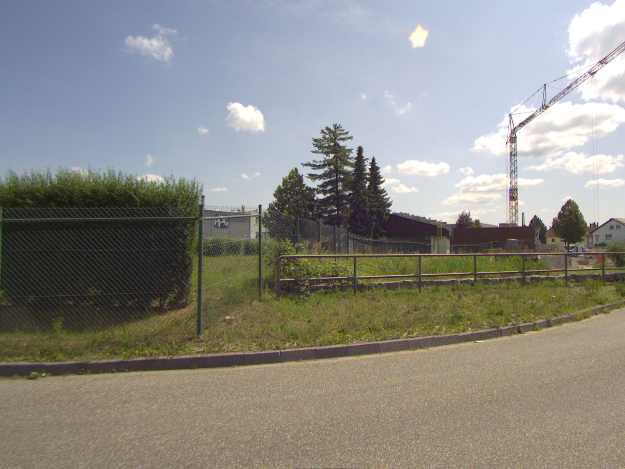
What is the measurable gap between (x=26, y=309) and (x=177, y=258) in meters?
2.97

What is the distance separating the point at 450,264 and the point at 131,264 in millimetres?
26783

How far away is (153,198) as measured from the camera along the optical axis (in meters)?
7.50

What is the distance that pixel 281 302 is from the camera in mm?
7840

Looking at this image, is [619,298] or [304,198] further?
[304,198]

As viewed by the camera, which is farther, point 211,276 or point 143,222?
point 211,276

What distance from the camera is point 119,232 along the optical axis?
767 centimetres

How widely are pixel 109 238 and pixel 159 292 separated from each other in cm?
140

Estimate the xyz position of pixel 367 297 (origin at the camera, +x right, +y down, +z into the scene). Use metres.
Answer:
(1.27, 1.38, 8.74)

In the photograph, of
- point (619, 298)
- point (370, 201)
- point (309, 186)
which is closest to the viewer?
point (619, 298)

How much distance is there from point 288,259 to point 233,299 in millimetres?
2148

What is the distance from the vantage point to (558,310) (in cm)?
810

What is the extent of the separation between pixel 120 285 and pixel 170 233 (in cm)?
148

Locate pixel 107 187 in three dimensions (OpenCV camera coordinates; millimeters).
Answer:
(-3931, -872, 7621)

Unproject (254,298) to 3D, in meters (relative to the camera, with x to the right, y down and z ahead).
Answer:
(-1.23, 1.31, 8.22)

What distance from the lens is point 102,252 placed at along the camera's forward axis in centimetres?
778

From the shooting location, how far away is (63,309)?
7.69 metres

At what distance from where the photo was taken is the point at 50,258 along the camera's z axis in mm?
7750

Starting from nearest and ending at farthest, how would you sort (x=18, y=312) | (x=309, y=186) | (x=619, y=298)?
(x=18, y=312) → (x=619, y=298) → (x=309, y=186)

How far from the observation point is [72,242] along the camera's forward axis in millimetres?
7737

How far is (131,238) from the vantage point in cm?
773

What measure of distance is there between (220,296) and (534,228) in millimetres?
61232

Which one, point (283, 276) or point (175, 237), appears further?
point (283, 276)
